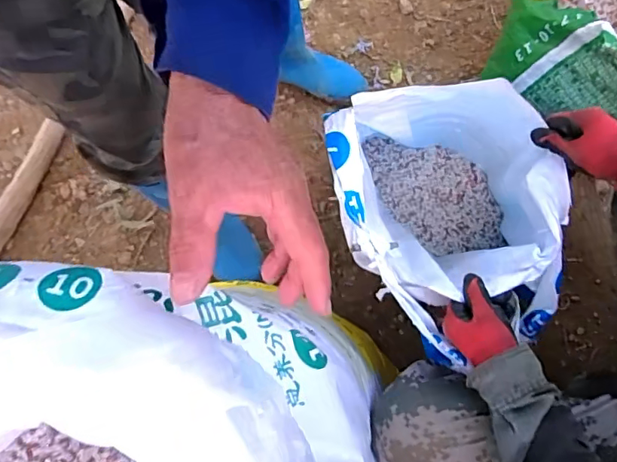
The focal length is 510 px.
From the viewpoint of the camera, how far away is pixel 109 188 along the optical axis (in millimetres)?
1074

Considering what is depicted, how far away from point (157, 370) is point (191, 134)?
5.53 inches

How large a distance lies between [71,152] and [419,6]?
78.4cm

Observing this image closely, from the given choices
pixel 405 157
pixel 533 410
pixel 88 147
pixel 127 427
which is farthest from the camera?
pixel 405 157

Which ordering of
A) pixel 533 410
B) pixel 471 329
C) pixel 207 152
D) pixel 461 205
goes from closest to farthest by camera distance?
pixel 207 152 < pixel 533 410 < pixel 471 329 < pixel 461 205

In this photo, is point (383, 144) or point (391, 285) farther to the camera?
point (383, 144)

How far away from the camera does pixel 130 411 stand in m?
0.33

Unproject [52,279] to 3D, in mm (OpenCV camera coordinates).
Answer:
(-152, 28, 347)

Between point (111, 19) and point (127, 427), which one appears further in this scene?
point (111, 19)

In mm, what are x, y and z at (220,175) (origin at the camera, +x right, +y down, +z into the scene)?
(-44, -30, 280)

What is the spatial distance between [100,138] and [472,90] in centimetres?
44.1

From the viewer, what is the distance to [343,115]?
0.66 metres

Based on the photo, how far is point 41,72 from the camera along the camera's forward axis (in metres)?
0.50

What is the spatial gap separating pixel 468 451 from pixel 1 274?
467 mm

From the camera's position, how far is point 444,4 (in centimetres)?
107.1

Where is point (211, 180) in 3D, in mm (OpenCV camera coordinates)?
(-48, -27, 277)

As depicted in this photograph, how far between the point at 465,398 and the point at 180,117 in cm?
46.9

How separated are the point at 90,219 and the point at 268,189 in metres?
0.86

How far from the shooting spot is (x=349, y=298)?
948mm

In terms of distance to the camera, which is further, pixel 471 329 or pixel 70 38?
pixel 471 329

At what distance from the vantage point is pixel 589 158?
53.8 cm

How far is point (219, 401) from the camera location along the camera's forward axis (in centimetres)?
31.4

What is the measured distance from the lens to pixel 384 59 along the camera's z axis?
3.518 feet
